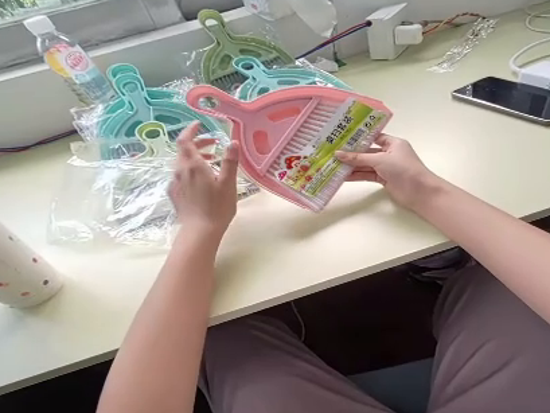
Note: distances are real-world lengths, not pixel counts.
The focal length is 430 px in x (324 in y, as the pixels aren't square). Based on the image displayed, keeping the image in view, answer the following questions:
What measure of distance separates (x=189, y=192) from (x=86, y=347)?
0.203 metres

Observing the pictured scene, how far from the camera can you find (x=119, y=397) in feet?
0.928

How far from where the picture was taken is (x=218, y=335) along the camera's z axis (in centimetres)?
61.2

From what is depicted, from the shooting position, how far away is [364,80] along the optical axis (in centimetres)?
75.2

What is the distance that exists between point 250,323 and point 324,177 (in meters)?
0.336

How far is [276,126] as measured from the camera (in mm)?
460

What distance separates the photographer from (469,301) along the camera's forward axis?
20.66 inches

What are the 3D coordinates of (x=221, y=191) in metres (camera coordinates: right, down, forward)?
(-0.048, -0.017, 0.409)

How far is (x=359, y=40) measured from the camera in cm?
80.6

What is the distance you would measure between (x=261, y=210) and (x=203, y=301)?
0.189 m

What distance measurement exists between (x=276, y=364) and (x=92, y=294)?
247 mm

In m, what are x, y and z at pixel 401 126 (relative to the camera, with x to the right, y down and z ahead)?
(0.221, -0.181, 0.743)

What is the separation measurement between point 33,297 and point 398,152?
0.399 m

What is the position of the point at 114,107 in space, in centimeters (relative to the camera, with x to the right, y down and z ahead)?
(-21.5, -17.6, 62.8)

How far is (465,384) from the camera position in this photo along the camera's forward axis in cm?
43.6

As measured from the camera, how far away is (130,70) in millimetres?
651

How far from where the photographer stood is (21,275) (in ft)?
1.353
